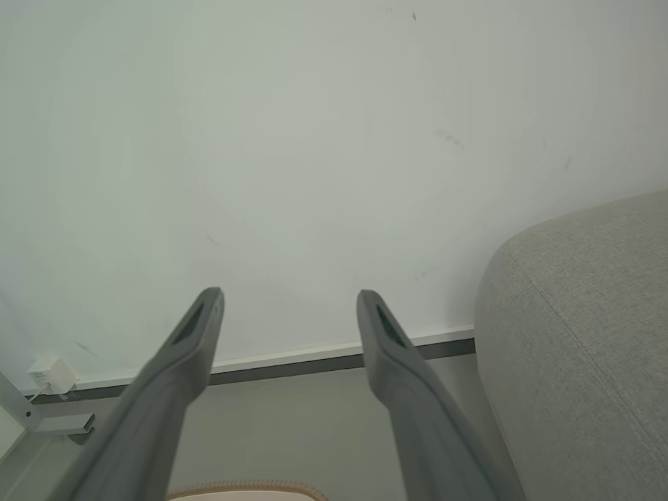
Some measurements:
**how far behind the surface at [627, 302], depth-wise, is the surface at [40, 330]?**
Roughly 469 mm

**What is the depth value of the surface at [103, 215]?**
Roughly 601 mm

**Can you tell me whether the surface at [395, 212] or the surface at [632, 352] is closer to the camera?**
The surface at [632, 352]

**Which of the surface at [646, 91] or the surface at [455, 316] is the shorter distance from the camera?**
The surface at [646, 91]

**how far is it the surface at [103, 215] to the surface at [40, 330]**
Roughly 436 mm

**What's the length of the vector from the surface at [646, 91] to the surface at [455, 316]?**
Roughly 427 mm

